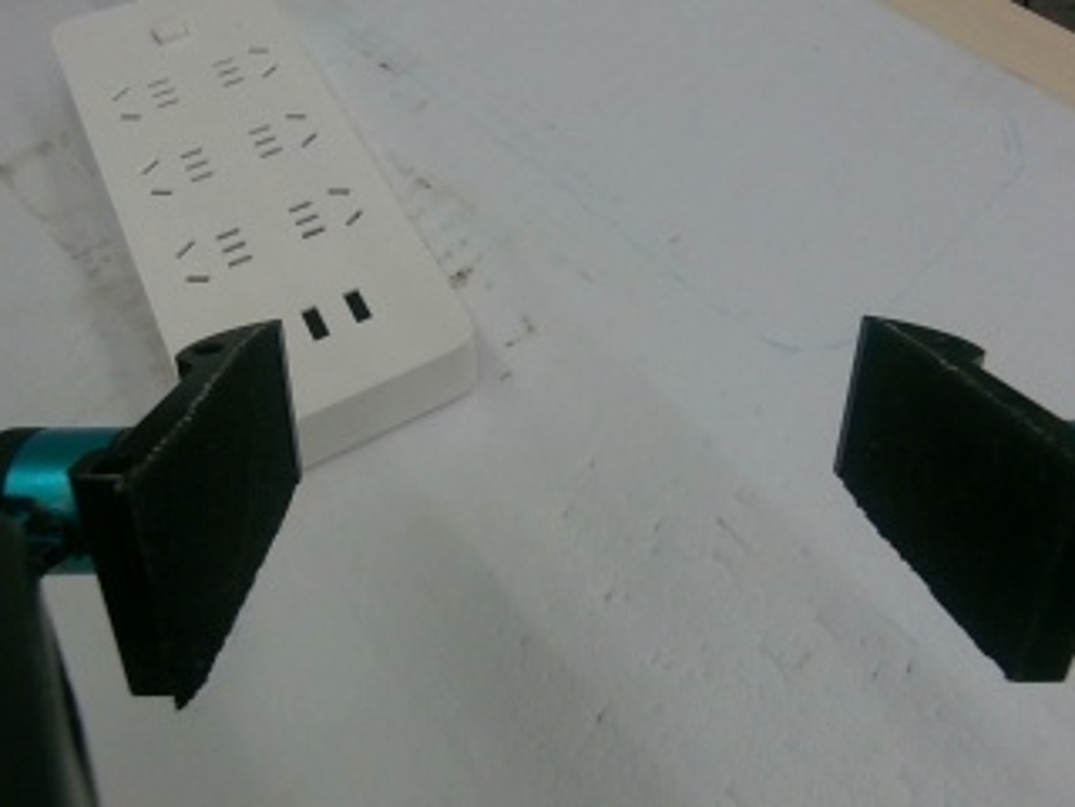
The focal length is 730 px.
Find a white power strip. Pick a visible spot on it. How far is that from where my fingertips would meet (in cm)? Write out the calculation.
Where the fingertips would meet: at (567, 445), depth: about 11.2 cm
White power strip: at (270, 237), depth: about 23.8 cm
Ahead = object depth - fingertip depth = 23.8 - 11.2 = 12.6 cm
Right of the fingertips: about -8.7 cm
Down from the fingertips: about -6.1 cm
Distance = sqrt(ahead^2 + right^2 + down^2) = sqrt(12.6^2 + (-8.7)^2 + (-6.1)^2) = 16.5 cm
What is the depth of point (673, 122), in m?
0.309
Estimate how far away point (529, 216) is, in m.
0.283
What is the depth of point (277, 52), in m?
0.283
